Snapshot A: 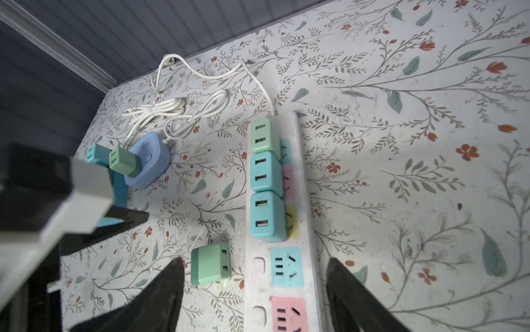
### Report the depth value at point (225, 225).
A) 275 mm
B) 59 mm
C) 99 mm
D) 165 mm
A

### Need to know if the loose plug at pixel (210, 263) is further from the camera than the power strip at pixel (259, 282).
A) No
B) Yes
B

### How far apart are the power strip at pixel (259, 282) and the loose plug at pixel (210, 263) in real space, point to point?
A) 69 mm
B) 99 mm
A

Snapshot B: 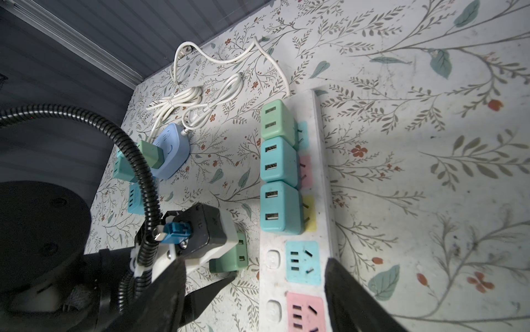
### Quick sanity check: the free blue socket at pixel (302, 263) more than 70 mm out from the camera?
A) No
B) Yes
B

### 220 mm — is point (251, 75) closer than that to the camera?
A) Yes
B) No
B

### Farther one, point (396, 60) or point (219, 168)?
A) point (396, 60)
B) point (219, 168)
B

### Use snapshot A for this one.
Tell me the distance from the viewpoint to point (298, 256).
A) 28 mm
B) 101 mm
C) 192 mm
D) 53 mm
C

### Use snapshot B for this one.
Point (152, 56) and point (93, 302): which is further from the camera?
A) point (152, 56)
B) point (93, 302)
A

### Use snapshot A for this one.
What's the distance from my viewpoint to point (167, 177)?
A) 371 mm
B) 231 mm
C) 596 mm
A

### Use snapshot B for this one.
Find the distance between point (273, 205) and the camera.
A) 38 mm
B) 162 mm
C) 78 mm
B

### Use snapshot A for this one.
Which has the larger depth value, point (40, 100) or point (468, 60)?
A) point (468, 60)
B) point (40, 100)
B

